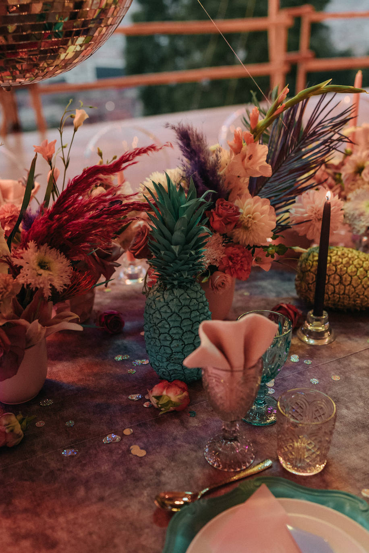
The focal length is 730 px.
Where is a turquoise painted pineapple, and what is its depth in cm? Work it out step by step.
Pixel: (175, 281)
Opposite edges: (167, 175), (172, 379)
Apparent size = √((172 - 167)² + (379 - 175)²) = 204 px
Real size ≈ 30.1 cm
Depth = focal length × real size / apparent size = 730 × 30.1 / 204 = 107.7 cm
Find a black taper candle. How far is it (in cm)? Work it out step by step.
Pixel: (322, 260)
Opposite edges: (317, 316), (328, 192)
Apparent size = √((328 - 317)² + (316 - 192)²) = 124 px
Real size ≈ 20.0 cm
Depth = focal length × real size / apparent size = 730 × 20.0 / 124 = 117.7 cm
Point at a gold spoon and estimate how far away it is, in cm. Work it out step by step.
Pixel: (192, 496)
Opposite edges: (158, 505), (271, 463)
Apparent size = √((271 - 158)² + (505 - 463)²) = 121 px
Real size ≈ 15.1 cm
Depth = focal length × real size / apparent size = 730 × 15.1 / 121 = 91.1 cm
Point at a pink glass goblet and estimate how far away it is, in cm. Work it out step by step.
Pixel: (231, 413)
Opposite edges: (228, 470), (234, 369)
Apparent size = √((234 - 228)² + (470 - 369)²) = 101 px
Real size ≈ 13.1 cm
Depth = focal length × real size / apparent size = 730 × 13.1 / 101 = 94.7 cm
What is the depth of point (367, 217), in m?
1.426
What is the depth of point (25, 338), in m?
1.031
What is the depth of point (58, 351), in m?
1.229
